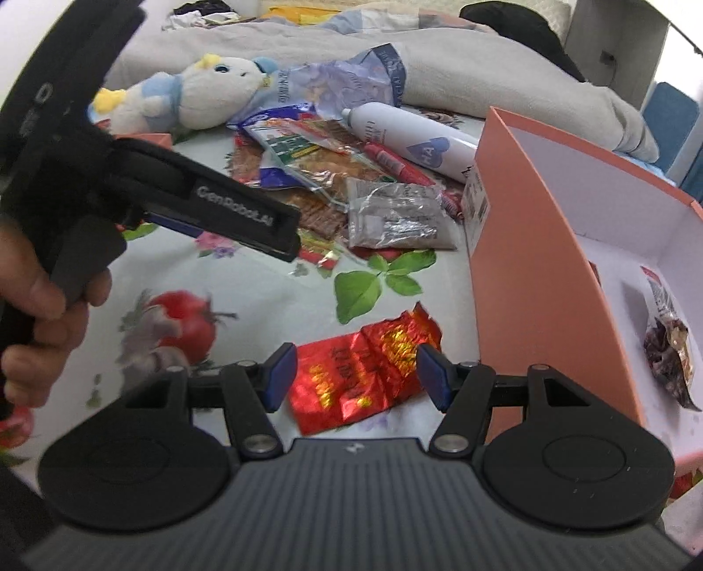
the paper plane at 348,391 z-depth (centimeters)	Not in the image.
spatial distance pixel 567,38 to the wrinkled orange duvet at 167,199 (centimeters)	Wrinkled orange duvet not visible.
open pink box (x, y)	541,246
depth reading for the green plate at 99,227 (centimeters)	Not in this picture.
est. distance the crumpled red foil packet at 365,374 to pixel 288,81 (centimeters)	40
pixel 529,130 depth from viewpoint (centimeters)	26
